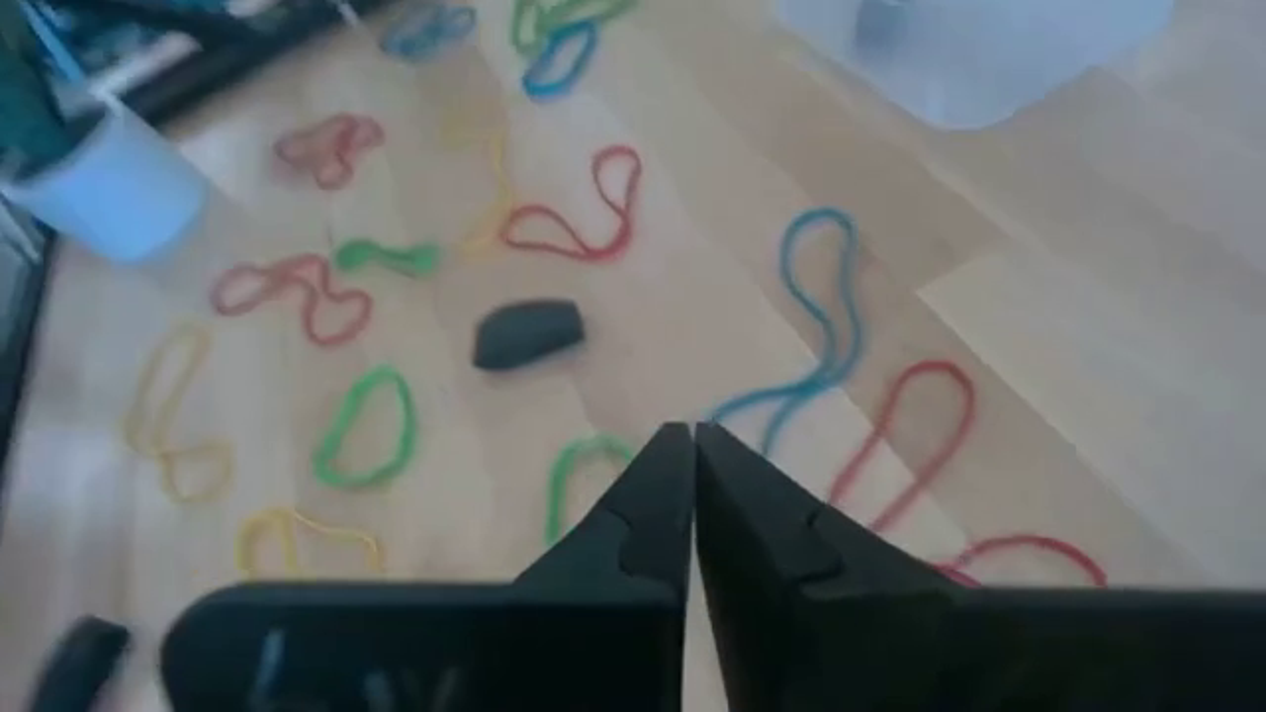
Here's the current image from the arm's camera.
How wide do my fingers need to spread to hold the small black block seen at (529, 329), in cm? 2.8 centimetres
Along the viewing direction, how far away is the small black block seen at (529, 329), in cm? 29.1 centimetres
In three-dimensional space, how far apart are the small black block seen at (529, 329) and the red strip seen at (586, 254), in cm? 5.9 centimetres
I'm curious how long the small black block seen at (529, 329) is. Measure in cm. 5.0 centimetres
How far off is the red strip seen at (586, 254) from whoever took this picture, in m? 0.328 metres
